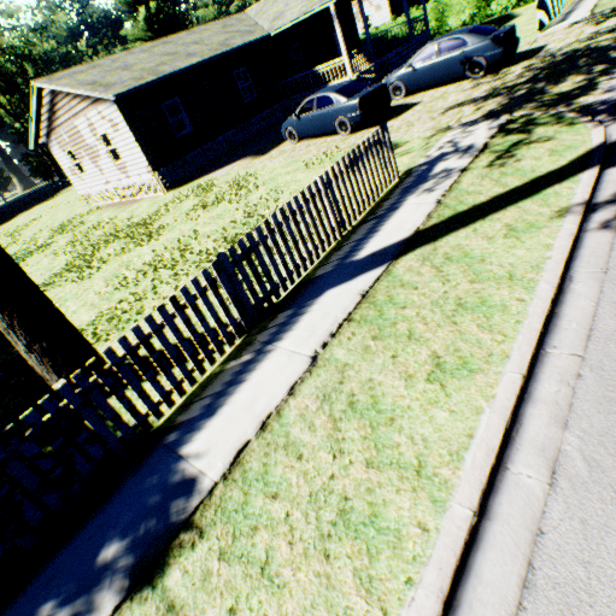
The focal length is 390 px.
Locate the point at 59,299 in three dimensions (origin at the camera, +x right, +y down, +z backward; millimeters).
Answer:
(-7126, -263, -10512)

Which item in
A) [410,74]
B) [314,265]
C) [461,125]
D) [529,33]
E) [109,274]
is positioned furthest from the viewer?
[529,33]

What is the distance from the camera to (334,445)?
3.75 m

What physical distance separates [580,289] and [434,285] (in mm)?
1494

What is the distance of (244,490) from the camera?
145 inches

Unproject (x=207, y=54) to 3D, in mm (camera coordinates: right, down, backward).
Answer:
(-4802, -12124, -17261)

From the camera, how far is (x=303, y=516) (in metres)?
3.32

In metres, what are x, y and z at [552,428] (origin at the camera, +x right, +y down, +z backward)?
(1.96, 0.95, -3.37)

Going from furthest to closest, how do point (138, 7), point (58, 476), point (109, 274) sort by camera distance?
point (138, 7) > point (109, 274) > point (58, 476)

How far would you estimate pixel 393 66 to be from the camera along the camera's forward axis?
68.0 ft

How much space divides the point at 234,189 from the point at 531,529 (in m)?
12.8

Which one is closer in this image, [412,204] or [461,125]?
[412,204]

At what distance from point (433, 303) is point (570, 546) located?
8.73ft

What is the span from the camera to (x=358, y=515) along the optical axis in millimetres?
3189

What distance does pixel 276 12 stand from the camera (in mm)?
20747

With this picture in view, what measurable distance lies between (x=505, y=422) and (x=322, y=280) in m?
3.43

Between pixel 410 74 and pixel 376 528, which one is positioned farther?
pixel 410 74

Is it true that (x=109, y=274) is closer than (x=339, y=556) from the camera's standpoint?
No

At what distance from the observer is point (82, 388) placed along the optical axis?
411 cm

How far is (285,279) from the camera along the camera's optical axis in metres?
6.35

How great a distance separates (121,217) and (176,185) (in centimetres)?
306

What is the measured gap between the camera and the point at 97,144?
59.8 feet

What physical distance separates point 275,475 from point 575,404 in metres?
2.65
